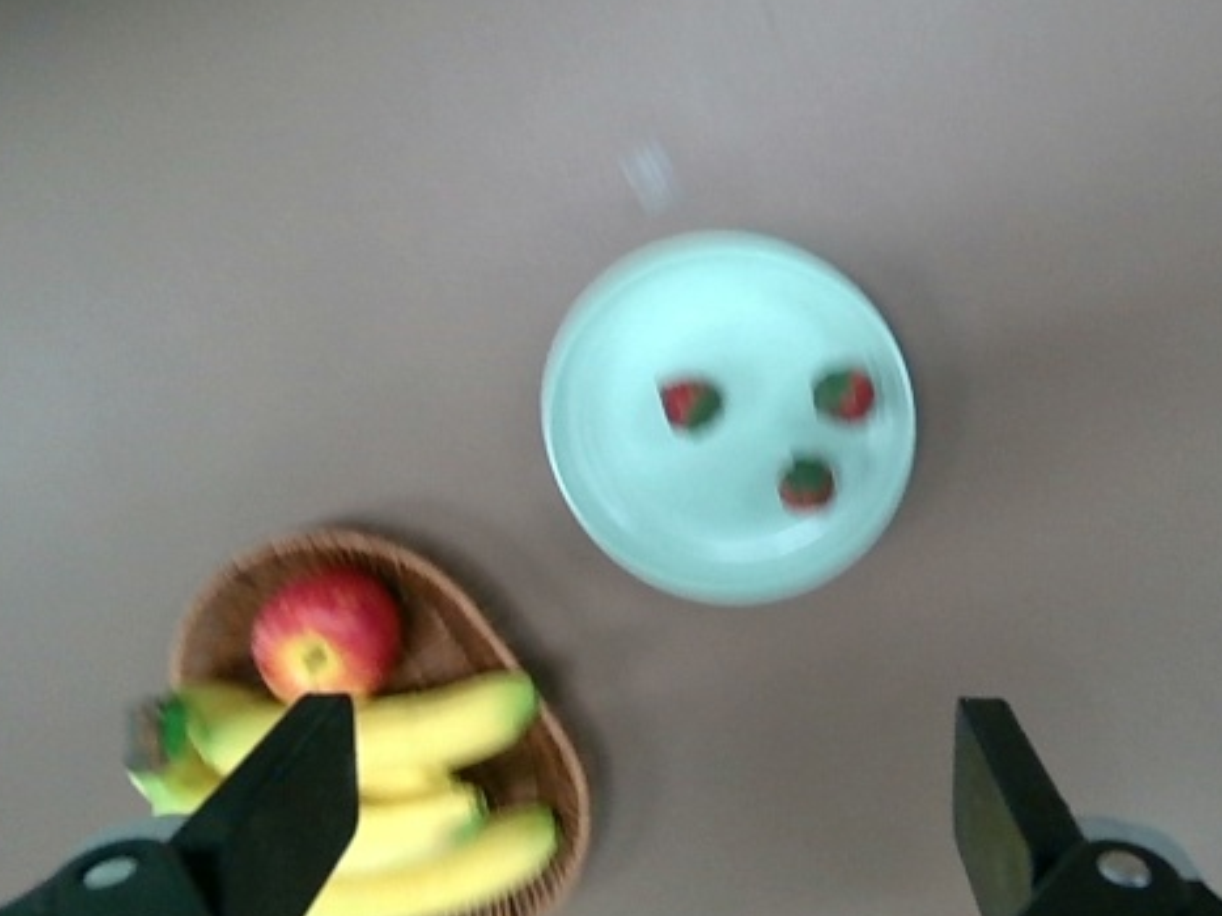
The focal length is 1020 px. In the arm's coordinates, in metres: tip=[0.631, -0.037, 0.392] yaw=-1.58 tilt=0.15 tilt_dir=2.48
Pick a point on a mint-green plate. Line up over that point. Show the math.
Mint-green plate: pixel (747, 312)
Spot straight below the gripper: (768, 302)
Gap right in the picture ≈ -0.012 m
Gap up in the picture ≈ -0.006 m
Picture right, in the arm's axes = (cos(yaw), sin(yaw)) = (cos(-1.58), sin(-1.58)) = (-0.009, -1.000)
Picture up, in the arm's axes = (-sin(yaw), cos(yaw)) = (1.000, -0.009)
Move = gap right * picture right + gap up * picture up = -0.012 * (-0.009, -1.000) + (-0.006) * (1.000, -0.009) = (-0.006, 0.012) m
Goal = tip + move = (0.631, -0.037) + (-0.006, 0.012) = (0.625, -0.025) m
Distance to move = sqrt((-0.006)^2 + 0.012^2) = 0.013 m
Lined up before moving (within 0.02 m)? 0.013 < 0.02, so yes
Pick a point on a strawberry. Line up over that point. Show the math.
Strawberry: pixel (846, 391)
Spot straight below the gripper: (768, 302)
Gap right in the picture ≈ 0.041 m
Gap up in the picture ≈ -0.045 m
Picture right, in the arm's axes = (cos(yaw), sin(yaw)) = (cos(-1.58), sin(-1.58)) = (-0.009, -1.000)
Picture up, in the arm's axes = (-sin(yaw), cos(yaw)) = (1.000, -0.009)
Move = gap right * picture right + gap up * picture up = 0.041 * (-0.009, -1.000) + (-0.045) * (1.000, -0.009) = (-0.045, -0.041) m
Goal = tip + move = (0.631, -0.037) + (-0.045, -0.041) = (0.586, -0.078) m
Distance to move = sqrt((-0.045)^2 + (-0.041)^2) = 0.061 m
Lined up before moving (within 0.02 m)? 0.061 >= 0.02, so no
